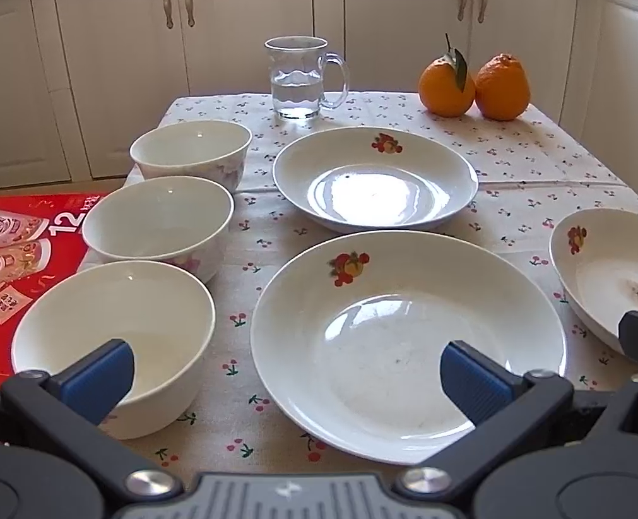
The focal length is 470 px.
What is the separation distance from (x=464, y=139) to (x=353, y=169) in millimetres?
180

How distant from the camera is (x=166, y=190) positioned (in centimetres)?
35.7

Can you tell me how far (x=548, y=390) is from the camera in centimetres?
8.5

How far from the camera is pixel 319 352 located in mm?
279

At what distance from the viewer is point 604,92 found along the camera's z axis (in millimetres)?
1152

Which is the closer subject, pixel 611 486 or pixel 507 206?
pixel 611 486

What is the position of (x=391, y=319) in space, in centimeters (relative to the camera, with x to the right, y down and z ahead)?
(4.7, 3.9, 30.4)

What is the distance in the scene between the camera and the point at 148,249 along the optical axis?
0.35m

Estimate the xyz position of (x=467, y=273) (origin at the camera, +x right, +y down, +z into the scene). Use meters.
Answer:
(0.103, 0.011, 0.317)

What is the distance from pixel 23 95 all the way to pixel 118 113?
34.4cm

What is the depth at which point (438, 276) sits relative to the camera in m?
0.32

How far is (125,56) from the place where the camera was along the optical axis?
3.939ft

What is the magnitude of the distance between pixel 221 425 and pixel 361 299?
0.13 m

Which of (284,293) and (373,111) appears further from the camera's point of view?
(373,111)

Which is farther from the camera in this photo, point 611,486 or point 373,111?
point 373,111

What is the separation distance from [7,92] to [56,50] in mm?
239

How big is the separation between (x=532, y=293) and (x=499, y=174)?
237 mm

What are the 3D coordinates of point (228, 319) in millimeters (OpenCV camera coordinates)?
(-60, 41, 309)

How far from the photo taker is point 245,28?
1.20 metres

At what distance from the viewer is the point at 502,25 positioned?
122.5cm

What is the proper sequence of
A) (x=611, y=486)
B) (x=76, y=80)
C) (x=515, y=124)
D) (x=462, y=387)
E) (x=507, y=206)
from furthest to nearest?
(x=76, y=80)
(x=515, y=124)
(x=507, y=206)
(x=462, y=387)
(x=611, y=486)

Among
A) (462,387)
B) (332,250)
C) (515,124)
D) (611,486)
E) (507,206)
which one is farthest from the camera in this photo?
(515,124)

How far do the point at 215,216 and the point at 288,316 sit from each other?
4.16 inches
